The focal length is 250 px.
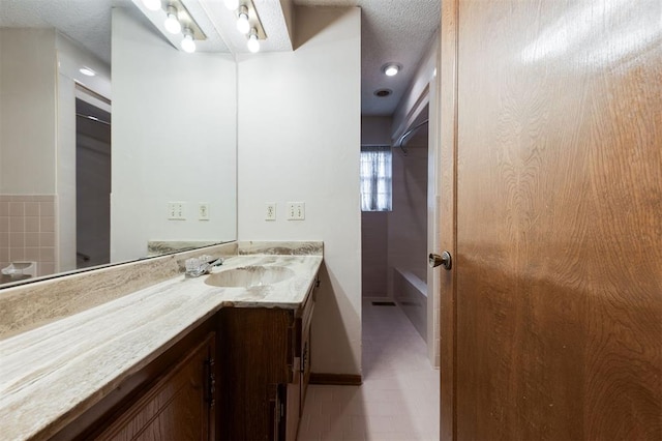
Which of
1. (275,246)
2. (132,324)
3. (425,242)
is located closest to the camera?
(132,324)

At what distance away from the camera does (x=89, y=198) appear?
2.62 ft

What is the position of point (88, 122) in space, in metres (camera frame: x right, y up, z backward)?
(-0.77, 0.31, -0.80)

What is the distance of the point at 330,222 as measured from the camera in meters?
1.69

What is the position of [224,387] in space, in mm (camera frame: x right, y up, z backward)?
(-334, -526, -788)

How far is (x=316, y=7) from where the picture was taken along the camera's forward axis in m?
1.66

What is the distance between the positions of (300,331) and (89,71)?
1.07 m

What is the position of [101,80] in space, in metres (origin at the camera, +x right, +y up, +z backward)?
(-0.77, 0.47, -0.84)

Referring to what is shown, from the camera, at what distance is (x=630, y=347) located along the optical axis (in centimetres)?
38

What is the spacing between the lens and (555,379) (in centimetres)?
50

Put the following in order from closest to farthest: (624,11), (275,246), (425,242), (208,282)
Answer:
(624,11), (208,282), (275,246), (425,242)

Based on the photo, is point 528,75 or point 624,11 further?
point 528,75

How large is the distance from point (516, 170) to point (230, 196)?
1.53 metres

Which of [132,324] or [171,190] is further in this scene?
[171,190]

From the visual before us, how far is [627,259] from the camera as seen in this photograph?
38 cm

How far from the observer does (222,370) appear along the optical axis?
0.79m

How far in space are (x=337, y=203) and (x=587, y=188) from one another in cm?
131

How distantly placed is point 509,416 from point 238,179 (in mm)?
1703

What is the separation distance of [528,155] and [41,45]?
49.0 inches

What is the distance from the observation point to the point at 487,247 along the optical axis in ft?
2.30

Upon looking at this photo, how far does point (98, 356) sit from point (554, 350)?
89 centimetres

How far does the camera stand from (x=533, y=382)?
1.78 feet

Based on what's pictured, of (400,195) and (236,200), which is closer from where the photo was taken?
(236,200)
